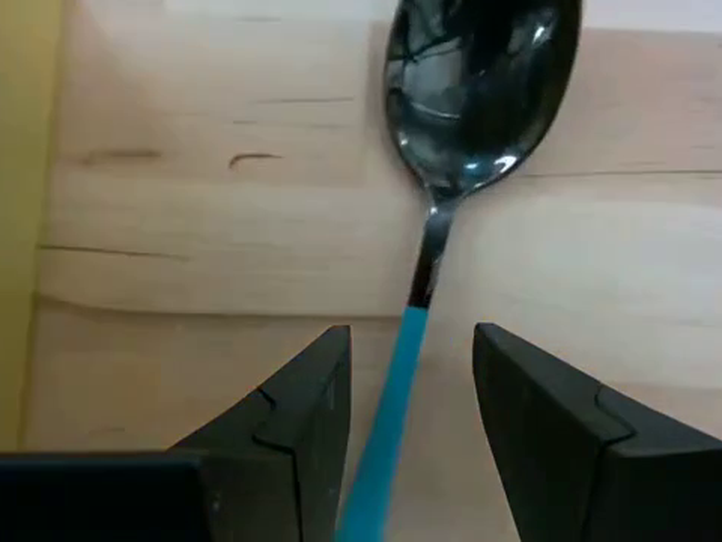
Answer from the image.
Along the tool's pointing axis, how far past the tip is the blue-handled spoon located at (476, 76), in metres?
0.020 m
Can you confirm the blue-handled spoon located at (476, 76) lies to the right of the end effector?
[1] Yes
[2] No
[1]
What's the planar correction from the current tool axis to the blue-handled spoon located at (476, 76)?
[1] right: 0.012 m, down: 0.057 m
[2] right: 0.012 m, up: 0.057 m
[2]
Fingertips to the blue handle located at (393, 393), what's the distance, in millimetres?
15 mm
